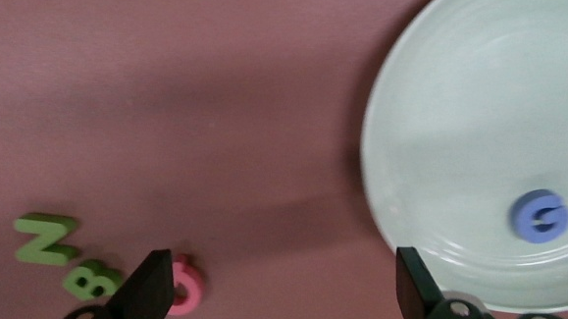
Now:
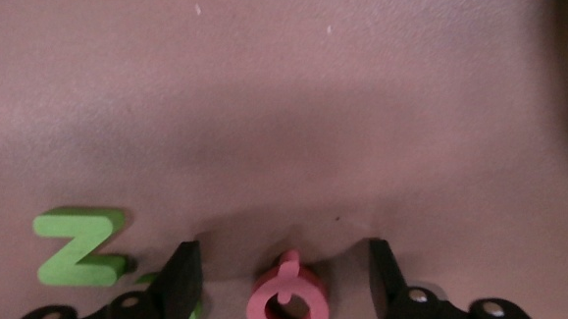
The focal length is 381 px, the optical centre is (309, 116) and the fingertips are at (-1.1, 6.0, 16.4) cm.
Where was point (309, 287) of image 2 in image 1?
[188, 278]
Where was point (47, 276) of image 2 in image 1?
[21, 256]
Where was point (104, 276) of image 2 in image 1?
[59, 259]
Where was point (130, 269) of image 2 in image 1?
[77, 255]
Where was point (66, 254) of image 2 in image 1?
[34, 244]
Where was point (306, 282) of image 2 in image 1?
[187, 275]
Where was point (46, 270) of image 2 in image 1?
[20, 252]
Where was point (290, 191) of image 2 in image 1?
[183, 219]
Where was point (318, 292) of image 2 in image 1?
[194, 282]
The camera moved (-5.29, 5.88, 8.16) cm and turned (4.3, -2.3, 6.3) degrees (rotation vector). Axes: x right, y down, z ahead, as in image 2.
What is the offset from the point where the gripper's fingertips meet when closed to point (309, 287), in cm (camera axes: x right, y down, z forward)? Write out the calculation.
Same point in image 1: (188, 278)
Lens distortion: small
With the camera's turn undone = (188, 278) rotated by (-4.3, 2.3, -6.3) degrees = (221, 323)
Parallax in x = 221 - 309 = -88 px
Pixels from centre = 221 - 309 = -88 px
Depth = (focal length * move right - pixels from centre * move ahead) / parallax = (381 * (-5.29) - (-88) * 8.16) / (-88) = (-2015.49 - (-718.08)) / (-88) = -1297.41 / (-88) = 14.7 cm
Right of the camera = (x - centre x) * depth / focal length = (309 - 309) * 14.7 / 381 = 0.0 cm
Down from the camera = (y - centre y) * depth / focal length = (287 - 116) * 14.7 / 381 = 6.6 cm
Offset = (right, down, depth) - fingertips = (0.0, 6.6, 14.7) - (-1.1, 6.0, 16.4) = (1.1, 0.6, -1.7) cm
Between the fingers? yes
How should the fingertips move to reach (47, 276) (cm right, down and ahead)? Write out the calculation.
Same point in image 1: (21, 256)
Lens distortion: small
With the camera's turn undone = (21, 256) rotated by (-4.3, 2.3, -6.3) degrees = (54, 315)
Parallax in y = 315 - 276 = 39 px
Pixels from centre = 315 - 116 = 199 px
Depth = (focal length * move down - pixels from centre * move ahead) / parallax = (381 * 5.88 - 199 * 8.16) / 39 = (2240.28 - 1623.84) / 39 = 616.44 / 39 = 15.8 cm
Right of the camera ~ -11.0 cm
Down from the camera ~ 6.8 cm
Offset = (right, down, depth) - fingertips = (-11.0, 6.8, 15.8) - (-1.1, 6.0, 16.4) = (-9.9, 0.8, -0.6) cm
Between the fingers? no
